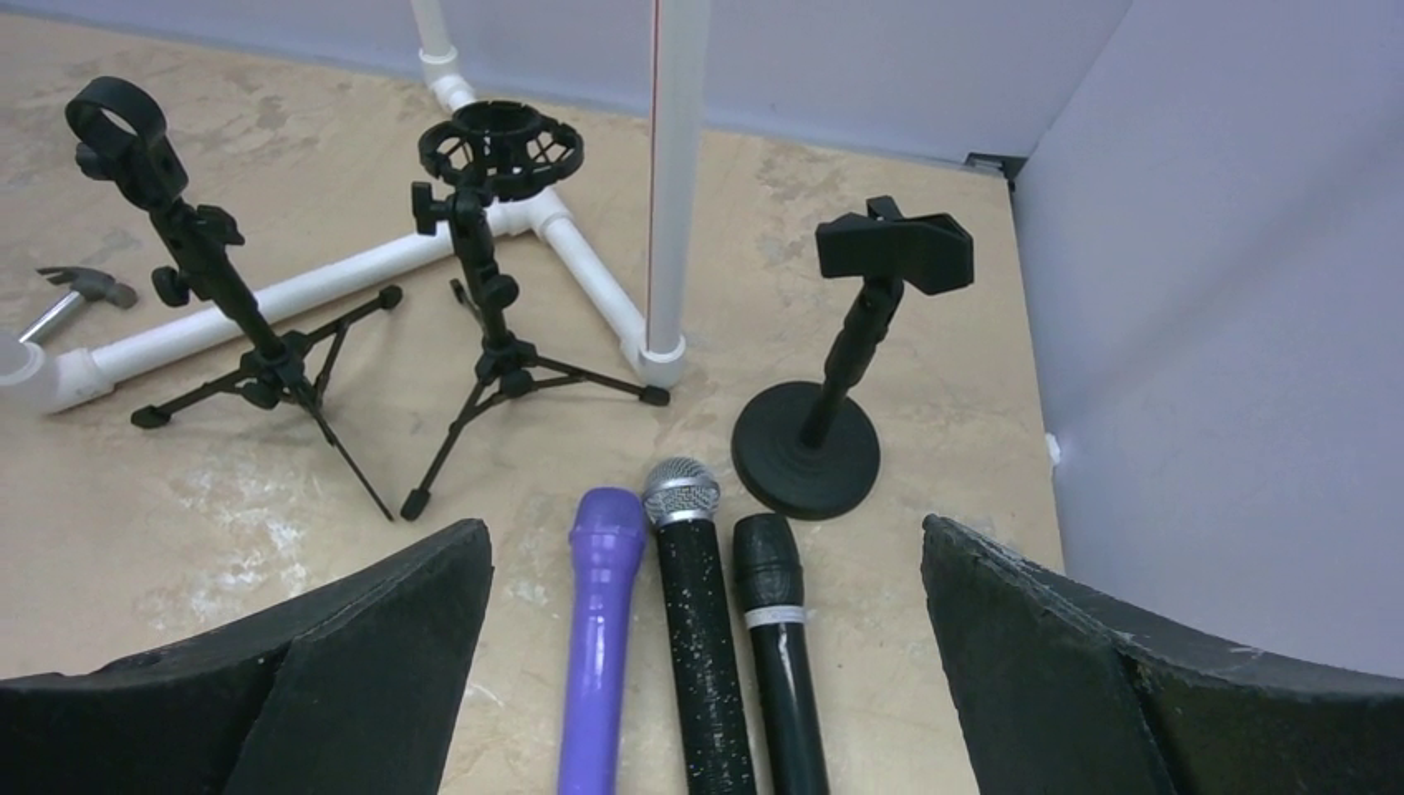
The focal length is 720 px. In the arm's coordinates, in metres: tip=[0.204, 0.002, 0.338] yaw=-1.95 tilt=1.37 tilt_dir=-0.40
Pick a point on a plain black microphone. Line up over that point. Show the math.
Plain black microphone: pixel (782, 646)
Going straight down, the gripper lands at: (661, 741)
Error right in the picture ≈ 0.070 m
Error up in the picture ≈ 0.049 m
Picture right, in the arm's axes = (cos(yaw), sin(yaw)) = (cos(-1.95), sin(-1.95)) = (-0.370, -0.929)
Picture up, in the arm's axes = (-sin(yaw), cos(yaw)) = (0.929, -0.370)
Move = error right * picture right + error up * picture up = 0.070 * (-0.370, -0.929) + 0.049 * (0.929, -0.370) = (0.020, -0.083) m
New position = tip + move = (0.204, 0.002) + (0.020, -0.083) = (0.224, -0.081) m
Distance to move = sqrt(0.020^2 + (-0.083)^2) = 0.085 m
Lined up already (within 0.02 m)? 0.085 >= 0.02, so no
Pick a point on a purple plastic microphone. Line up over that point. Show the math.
Purple plastic microphone: pixel (596, 646)
Going straight down, the gripper lands at: (661, 741)
Error right in the picture ≈ -0.040 m
Error up in the picture ≈ 0.046 m
Picture right, in the arm's axes = (cos(yaw), sin(yaw)) = (cos(-1.95), sin(-1.95)) = (-0.370, -0.929)
Picture up, in the arm's axes = (-sin(yaw), cos(yaw)) = (0.929, -0.370)
Move = error right * picture right + error up * picture up = -0.040 * (-0.370, -0.929) + 0.046 * (0.929, -0.370) = (0.058, 0.020) m
New position = tip + move = (0.204, 0.002) + (0.058, 0.020) = (0.262, 0.022) m
Distance to move = sqrt(0.058^2 + 0.020^2) = 0.061 m
Lined up already (within 0.02 m)? 0.061 >= 0.02, so no
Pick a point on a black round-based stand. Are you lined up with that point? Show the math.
Black round-based stand: pixel (807, 448)
Going straight down, the gripper lands at: (661, 741)
Error right in the picture ≈ 0.097 m
Error up in the picture ≈ 0.194 m
Picture right, in the arm's axes = (cos(yaw), sin(yaw)) = (cos(-1.95), sin(-1.95)) = (-0.370, -0.929)
Picture up, in the arm's axes = (-sin(yaw), cos(yaw)) = (0.929, -0.370)
Move = error right * picture right + error up * picture up = 0.097 * (-0.370, -0.929) + 0.194 * (0.929, -0.370) = (0.144, -0.162) m
New position = tip + move = (0.204, 0.002) + (0.144, -0.162) = (0.348, -0.160) m
Distance to move = sqrt(0.144^2 + (-0.162)^2) = 0.217 m
Lined up (within 0.02 m)? 0.217 >= 0.02, so no
